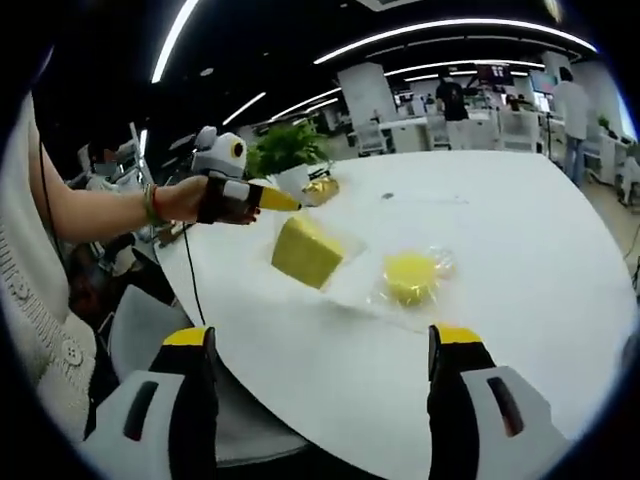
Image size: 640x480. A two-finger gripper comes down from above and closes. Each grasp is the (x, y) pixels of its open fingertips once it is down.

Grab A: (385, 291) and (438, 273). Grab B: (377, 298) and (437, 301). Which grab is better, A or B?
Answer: A

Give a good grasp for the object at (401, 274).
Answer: [[382, 285], [439, 279]]

